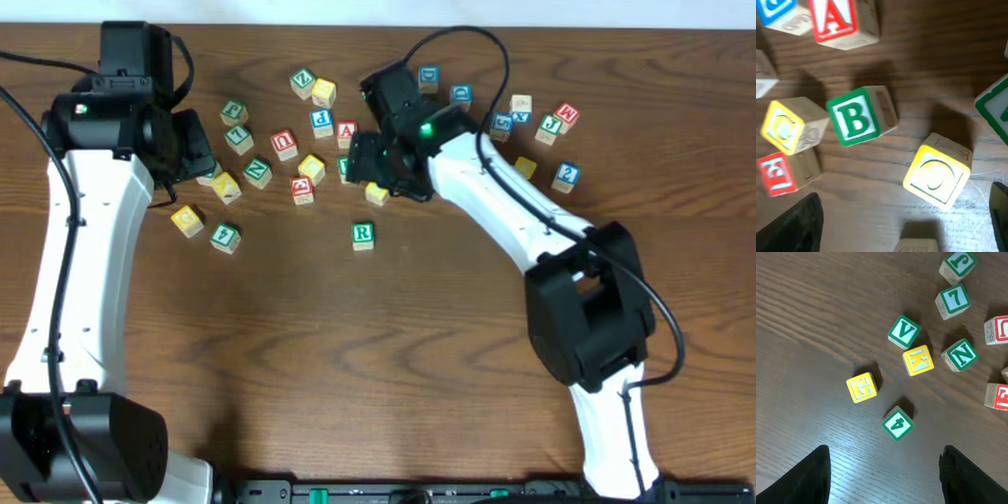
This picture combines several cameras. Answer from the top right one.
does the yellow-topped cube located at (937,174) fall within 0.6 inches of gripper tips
no

